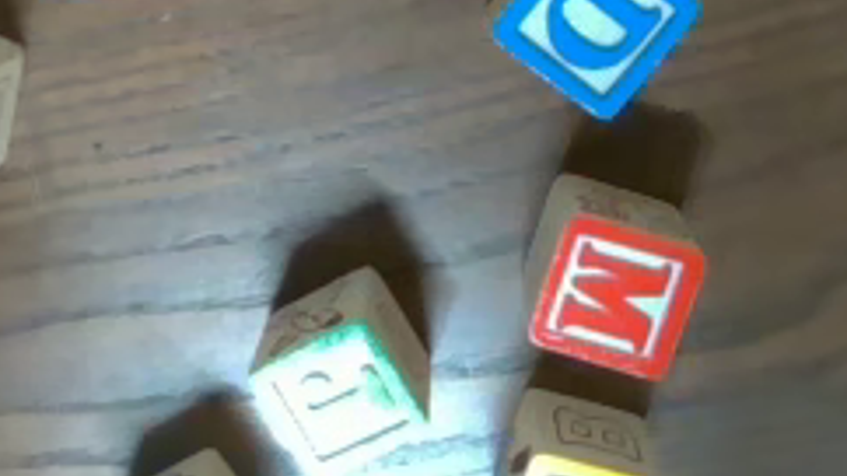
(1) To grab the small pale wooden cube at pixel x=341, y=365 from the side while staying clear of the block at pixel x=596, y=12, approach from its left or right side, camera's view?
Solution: Left
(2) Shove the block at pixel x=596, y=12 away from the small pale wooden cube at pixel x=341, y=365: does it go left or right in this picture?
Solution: Right
